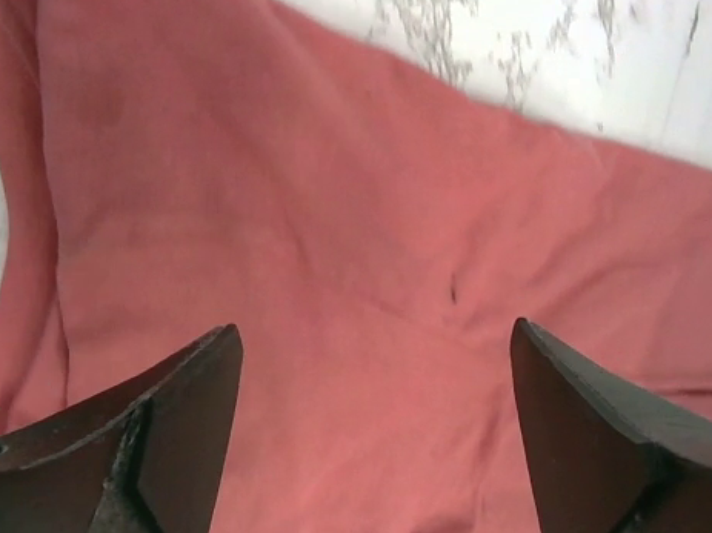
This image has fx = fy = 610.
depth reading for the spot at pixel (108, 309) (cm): 20.7
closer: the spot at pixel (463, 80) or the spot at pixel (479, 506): spot at pixel (463, 80)
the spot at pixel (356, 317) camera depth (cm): 25.8
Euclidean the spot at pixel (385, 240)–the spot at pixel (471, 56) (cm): 9.0
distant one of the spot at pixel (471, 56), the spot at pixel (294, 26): spot at pixel (471, 56)
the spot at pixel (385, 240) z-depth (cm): 25.8
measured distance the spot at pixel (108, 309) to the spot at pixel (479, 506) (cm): 21.4
